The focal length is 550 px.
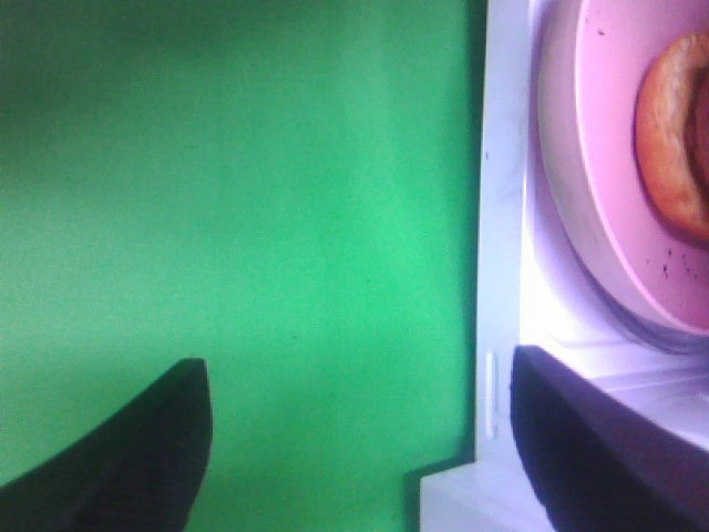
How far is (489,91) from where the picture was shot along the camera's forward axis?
27.4 centimetres

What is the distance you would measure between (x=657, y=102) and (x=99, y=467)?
0.30 meters

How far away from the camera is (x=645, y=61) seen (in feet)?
0.96

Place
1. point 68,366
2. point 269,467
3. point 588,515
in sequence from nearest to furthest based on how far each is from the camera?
point 588,515 < point 68,366 < point 269,467

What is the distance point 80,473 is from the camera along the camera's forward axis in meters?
0.07

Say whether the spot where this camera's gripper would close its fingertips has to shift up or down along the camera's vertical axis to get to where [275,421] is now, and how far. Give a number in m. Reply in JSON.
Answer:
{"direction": "down", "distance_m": 0.043}

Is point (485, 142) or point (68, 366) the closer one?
point (68, 366)

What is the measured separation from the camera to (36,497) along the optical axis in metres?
0.06

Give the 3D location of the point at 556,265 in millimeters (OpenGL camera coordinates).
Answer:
(99, -10, -273)

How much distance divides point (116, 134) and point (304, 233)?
0.08 m

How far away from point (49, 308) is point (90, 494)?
0.457 ft

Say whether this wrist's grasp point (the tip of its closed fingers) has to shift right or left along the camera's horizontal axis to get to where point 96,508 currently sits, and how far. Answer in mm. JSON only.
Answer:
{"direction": "left", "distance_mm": 33}

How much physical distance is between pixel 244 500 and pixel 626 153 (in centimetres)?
24.6

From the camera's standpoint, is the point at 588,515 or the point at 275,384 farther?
the point at 275,384

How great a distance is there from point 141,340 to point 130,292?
1.8 cm

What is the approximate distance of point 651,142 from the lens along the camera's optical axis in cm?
28.1

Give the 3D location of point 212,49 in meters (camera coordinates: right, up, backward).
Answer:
(-0.056, 0.076, -0.217)

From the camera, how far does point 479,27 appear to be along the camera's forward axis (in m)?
0.30

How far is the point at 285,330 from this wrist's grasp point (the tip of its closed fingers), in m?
0.12

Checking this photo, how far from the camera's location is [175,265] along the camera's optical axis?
210 millimetres

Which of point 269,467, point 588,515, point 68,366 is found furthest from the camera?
point 269,467

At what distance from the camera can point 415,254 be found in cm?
27.6

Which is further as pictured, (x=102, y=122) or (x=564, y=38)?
(x=564, y=38)

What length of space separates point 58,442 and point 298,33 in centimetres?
20.1

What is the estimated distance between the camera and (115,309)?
199mm

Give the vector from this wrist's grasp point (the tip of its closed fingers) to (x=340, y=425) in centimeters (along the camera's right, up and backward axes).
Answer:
(-0.7, -5.0, -13.2)

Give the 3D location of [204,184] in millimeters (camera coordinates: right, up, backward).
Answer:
(-59, 24, -216)
